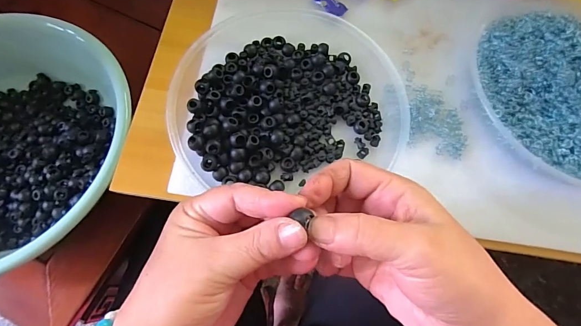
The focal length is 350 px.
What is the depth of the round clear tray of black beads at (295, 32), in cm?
37.6
